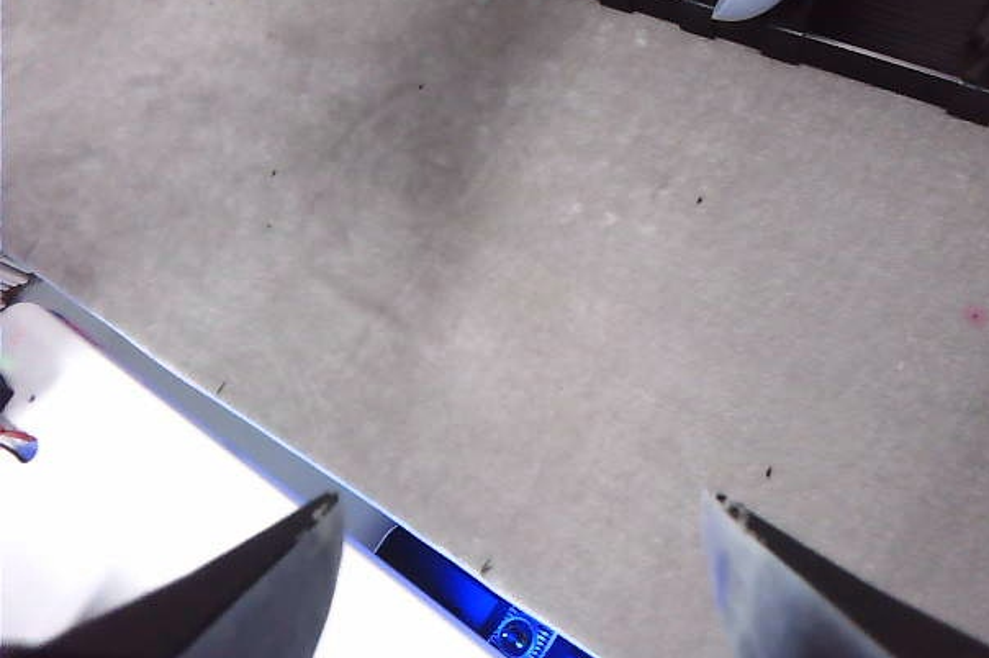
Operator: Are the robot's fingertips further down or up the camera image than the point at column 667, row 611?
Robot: The robot's fingertips are further up in the camera image.
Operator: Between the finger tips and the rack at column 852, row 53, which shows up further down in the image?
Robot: The finger tips are further down in the image.
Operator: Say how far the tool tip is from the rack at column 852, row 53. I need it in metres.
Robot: Measured from the fingertips, the rack at column 852, row 53 is 0.398 m away.
